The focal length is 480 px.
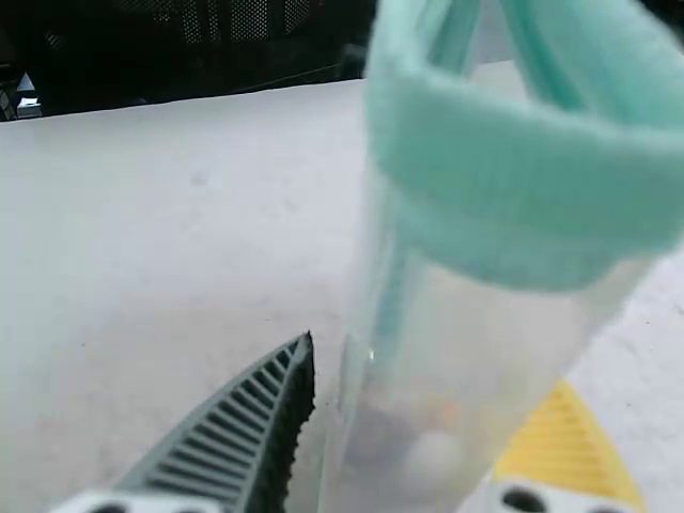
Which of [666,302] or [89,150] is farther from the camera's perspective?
[89,150]

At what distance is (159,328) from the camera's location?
27.8 centimetres

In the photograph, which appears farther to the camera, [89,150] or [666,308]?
[89,150]

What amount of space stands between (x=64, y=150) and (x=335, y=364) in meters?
0.290

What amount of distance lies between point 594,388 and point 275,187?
252 millimetres

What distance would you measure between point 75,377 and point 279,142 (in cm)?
24.2

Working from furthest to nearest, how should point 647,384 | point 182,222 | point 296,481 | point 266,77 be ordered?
point 266,77 → point 182,222 → point 647,384 → point 296,481

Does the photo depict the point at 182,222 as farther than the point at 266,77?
No

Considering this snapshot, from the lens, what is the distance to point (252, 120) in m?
0.432

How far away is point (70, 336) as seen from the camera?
27.2 centimetres

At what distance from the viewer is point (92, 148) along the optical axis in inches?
15.38

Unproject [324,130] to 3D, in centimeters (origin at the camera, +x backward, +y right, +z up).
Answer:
(-43.0, -1.6, 11.2)

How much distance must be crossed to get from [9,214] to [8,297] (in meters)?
0.079

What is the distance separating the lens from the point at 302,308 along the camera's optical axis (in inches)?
11.58

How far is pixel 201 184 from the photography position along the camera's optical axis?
370 mm

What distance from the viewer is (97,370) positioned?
259 millimetres

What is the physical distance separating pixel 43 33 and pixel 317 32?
0.933 ft

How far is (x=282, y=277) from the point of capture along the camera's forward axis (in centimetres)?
31.0

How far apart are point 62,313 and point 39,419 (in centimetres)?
6.6

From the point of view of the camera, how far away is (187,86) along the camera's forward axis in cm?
55.8

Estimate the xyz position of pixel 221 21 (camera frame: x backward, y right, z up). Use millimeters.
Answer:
(-516, -128, 249)

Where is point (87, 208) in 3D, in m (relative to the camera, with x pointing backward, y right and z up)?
(-0.343, -0.180, 0.034)

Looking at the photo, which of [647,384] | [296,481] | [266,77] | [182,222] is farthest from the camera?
[266,77]
